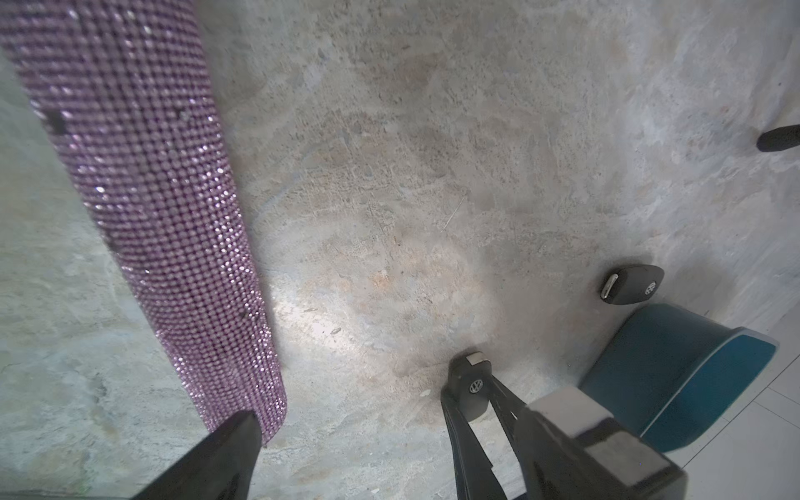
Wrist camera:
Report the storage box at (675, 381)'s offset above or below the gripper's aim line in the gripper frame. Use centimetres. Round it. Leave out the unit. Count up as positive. -11
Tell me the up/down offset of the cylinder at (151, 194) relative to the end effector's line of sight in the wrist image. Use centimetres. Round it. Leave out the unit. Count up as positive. 7
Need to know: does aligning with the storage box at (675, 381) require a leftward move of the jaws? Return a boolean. false
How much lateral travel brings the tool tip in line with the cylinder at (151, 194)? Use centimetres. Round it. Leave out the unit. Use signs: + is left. 6
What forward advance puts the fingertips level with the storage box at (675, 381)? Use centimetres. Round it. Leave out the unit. 11
